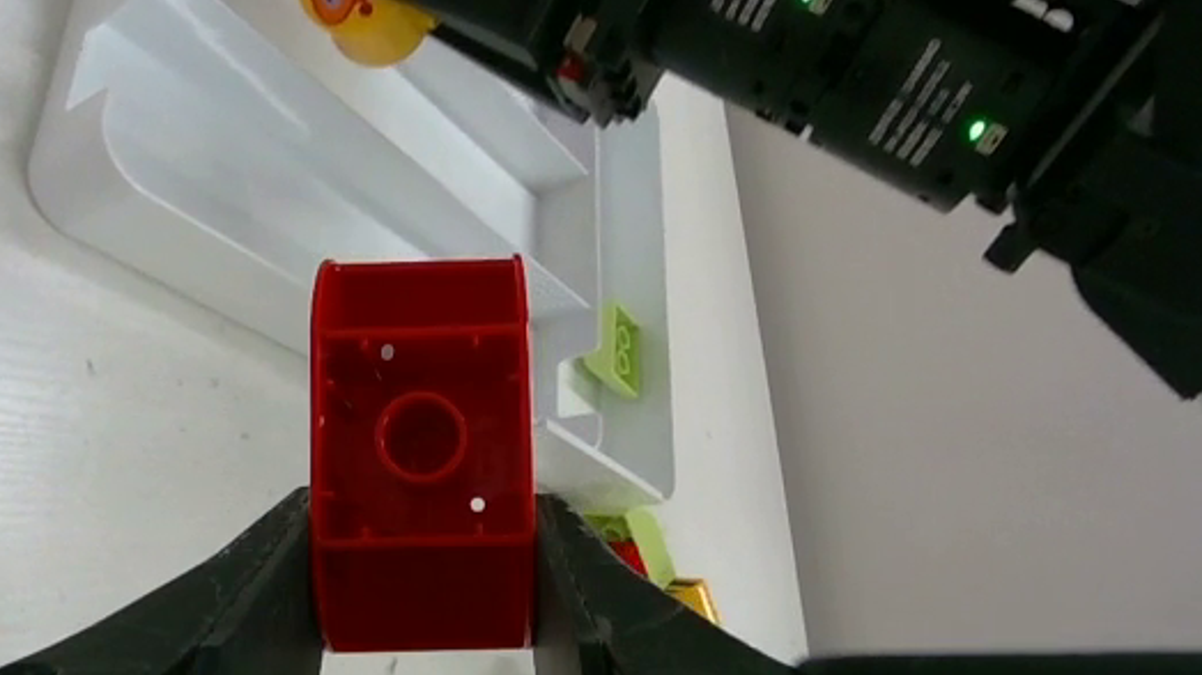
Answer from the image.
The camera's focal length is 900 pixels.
**Question:** Excluding the object nearer the right edge of the view, which one remains, the red lego at (419, 343) or the lime green lego at (619, 352)?
**Answer:** The red lego.

**Question:** On a slide of this picture viewed from its reverse side, which way from the red lego at (419, 343) is the lime green lego at (619, 352), left or right?
**Answer:** Left.

**Question:** Assuming the lime green lego at (619, 352) and the red lego at (419, 343) were identical in real size, which would cover more pixels, the lime green lego at (619, 352) or the red lego at (419, 343)?
**Answer:** The red lego.

